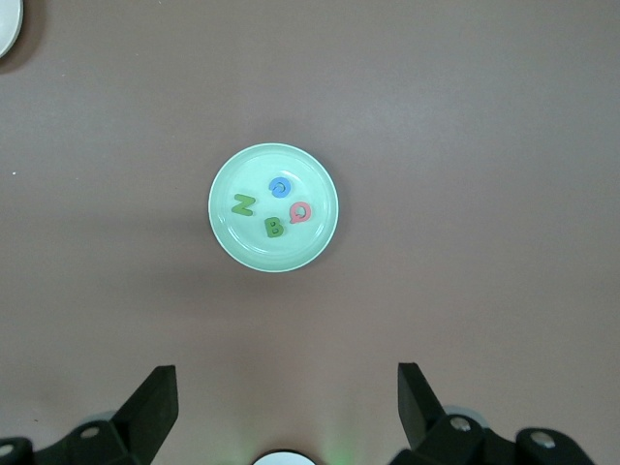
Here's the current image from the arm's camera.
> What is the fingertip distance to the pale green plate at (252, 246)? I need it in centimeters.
44.8 centimeters
